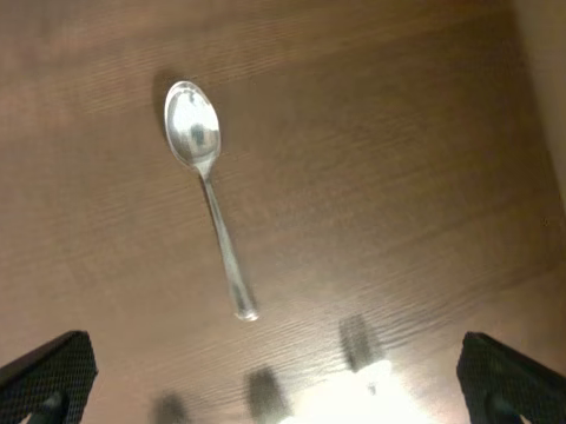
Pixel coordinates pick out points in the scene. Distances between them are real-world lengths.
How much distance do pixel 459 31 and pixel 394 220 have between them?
0.198 metres

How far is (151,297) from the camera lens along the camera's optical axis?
0.994ft

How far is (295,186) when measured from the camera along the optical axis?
332mm

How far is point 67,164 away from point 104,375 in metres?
0.167

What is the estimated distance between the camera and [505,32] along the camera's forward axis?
388mm

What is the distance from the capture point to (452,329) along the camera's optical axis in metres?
0.373

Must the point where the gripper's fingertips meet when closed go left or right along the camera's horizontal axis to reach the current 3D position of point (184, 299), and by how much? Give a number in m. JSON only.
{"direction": "left", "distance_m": 0.077}

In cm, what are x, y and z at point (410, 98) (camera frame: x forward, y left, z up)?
(36.2, -12.0, 10.7)

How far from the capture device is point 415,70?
1.191 feet

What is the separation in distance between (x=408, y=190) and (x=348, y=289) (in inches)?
4.26

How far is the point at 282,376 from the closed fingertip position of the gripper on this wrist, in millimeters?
259

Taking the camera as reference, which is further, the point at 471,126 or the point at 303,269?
the point at 471,126

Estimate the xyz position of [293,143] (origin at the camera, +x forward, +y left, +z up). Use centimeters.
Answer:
(33.1, -0.9, 6.0)

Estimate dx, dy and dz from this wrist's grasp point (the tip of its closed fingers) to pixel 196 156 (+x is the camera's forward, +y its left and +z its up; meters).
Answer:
(0.203, 0.065, 0.078)

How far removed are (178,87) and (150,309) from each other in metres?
0.175

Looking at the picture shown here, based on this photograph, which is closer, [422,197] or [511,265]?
[422,197]

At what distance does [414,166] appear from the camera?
1.189 ft

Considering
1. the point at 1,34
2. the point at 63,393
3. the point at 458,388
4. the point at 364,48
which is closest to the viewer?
the point at 63,393

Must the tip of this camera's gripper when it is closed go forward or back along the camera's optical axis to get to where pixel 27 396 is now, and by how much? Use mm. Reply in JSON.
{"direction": "back", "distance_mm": 25}

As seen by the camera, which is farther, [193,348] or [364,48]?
[364,48]

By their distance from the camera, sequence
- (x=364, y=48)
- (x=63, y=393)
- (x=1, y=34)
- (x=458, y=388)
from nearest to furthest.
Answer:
(x=63, y=393) → (x=1, y=34) → (x=364, y=48) → (x=458, y=388)

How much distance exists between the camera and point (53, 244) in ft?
0.936

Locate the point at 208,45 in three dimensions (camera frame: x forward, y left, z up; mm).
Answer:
(314, 62, 139)

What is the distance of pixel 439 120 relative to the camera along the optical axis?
369 mm

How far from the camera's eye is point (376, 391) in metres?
0.352

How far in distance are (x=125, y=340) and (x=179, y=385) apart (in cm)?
5.7

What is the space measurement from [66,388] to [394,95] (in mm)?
347
